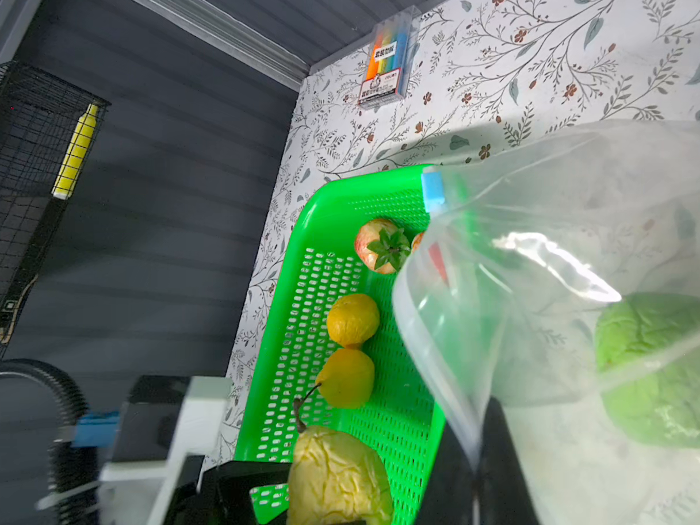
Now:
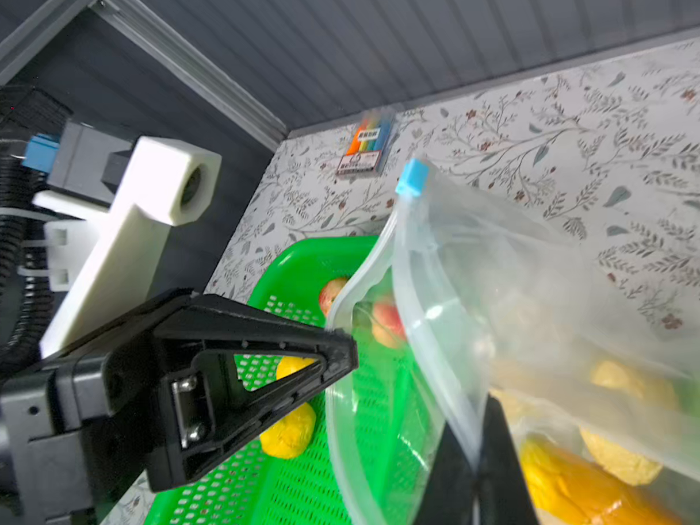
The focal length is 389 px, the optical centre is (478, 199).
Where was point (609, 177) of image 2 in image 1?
[694, 41]
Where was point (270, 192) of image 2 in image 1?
[301, 137]
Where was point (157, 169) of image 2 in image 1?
moved
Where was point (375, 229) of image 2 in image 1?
[407, 159]
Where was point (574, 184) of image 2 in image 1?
[644, 62]
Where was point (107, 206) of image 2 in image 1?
moved
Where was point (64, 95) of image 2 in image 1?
[70, 68]
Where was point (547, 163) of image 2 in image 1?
[603, 41]
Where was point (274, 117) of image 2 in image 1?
[290, 54]
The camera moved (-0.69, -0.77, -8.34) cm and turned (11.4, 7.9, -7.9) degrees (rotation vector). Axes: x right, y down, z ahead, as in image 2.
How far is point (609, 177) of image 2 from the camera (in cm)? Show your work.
In image 1: (694, 41)
Lens distortion: small, but non-square pixels can throw off triangulation
Depth ≈ 43.7 cm
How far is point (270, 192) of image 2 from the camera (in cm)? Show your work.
In image 1: (301, 137)
Lens distortion: small
Corrected for the turn = (301, 137) rotated by (-11.4, -7.9, 7.9) degrees = (241, 184)
Parallax in x = 241 - 270 = -29 px
Pixels from centre = 241 - 478 = -237 px
Depth = (focal length * move right - pixels from centre * move ahead) / parallax = (389 * (-0.69) - (-237) * (-8.34)) / (-29) = (-268.41 - 1976.58) / (-29) = -2244.99 / (-29) = 77.4 cm
